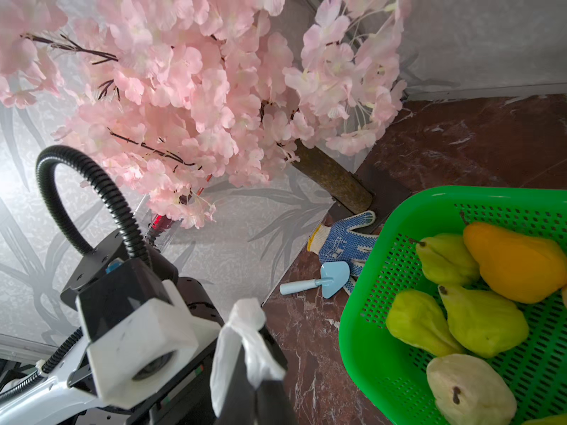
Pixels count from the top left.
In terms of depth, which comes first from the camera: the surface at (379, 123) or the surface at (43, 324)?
When the surface at (379, 123) and the surface at (43, 324) are compared by distance to the camera, the closer is the surface at (379, 123).
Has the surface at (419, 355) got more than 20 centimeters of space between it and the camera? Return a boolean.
True
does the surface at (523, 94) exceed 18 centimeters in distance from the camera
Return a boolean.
True
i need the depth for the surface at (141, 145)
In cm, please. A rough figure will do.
In camera coordinates, the surface at (141, 145) has a depth of 31 centimeters.
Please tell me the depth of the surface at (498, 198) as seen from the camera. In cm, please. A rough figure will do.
Looking through the camera, the surface at (498, 198) is about 30 centimeters away.
